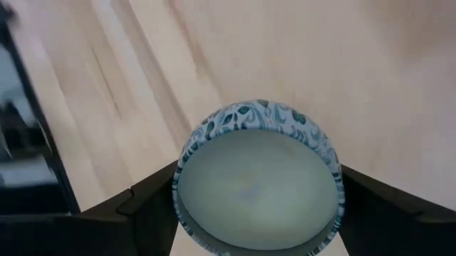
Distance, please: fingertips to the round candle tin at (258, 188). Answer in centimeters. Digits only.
1.6
